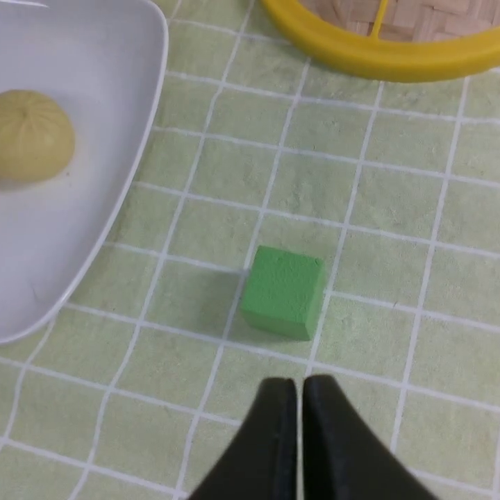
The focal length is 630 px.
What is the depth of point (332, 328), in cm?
33.4
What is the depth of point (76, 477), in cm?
32.1
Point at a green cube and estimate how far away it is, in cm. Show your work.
Position in the image: (280, 307)
Edges: (274, 333), (294, 252)
Size in pixels = sqrt((294 - 274)^2 + (333 - 252)^2) = 83 px
Actual size: about 4.3 cm
Distance from the camera = focal length * actual size / size in pixels = 630 * 4.3 / 83 = 32.6 cm
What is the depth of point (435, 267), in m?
0.339
